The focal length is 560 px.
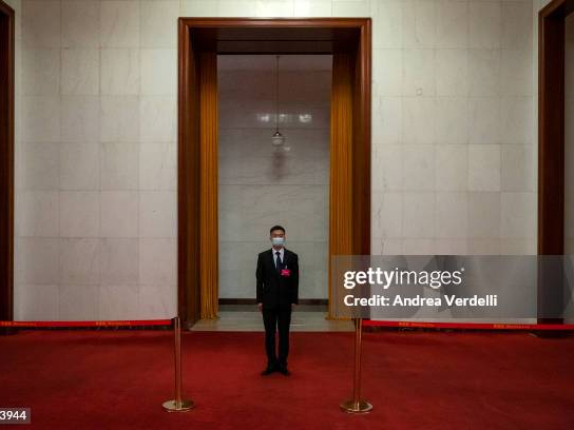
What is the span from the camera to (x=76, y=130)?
9160 millimetres

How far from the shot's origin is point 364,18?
30.2ft

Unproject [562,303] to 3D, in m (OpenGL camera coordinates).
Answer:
(4.40, -1.41, -9.10)

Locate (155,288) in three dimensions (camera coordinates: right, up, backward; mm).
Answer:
(-2157, -1204, -9184)

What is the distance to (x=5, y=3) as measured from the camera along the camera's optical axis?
28.9ft

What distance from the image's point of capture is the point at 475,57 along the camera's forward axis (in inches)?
364

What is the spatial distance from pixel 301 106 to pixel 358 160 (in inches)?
136

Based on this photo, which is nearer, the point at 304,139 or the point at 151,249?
the point at 151,249

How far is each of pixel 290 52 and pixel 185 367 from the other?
20.0 feet

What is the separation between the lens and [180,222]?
9109 mm

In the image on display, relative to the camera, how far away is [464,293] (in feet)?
30.5

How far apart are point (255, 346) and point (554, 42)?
21.8ft

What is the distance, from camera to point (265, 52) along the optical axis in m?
10.1

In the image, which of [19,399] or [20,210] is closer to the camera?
[19,399]

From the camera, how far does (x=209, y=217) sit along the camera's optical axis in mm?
10483

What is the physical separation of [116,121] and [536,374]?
7114 mm

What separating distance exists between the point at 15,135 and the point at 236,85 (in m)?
5.05

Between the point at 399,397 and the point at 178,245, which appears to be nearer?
the point at 399,397

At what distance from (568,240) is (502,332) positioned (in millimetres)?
1828

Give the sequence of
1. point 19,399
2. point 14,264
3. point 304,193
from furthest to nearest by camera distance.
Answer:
point 304,193
point 14,264
point 19,399

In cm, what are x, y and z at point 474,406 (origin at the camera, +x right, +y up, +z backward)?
(182, -186, -551)

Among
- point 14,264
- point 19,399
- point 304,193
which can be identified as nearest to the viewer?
point 19,399

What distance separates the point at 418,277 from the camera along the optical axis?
30.4ft
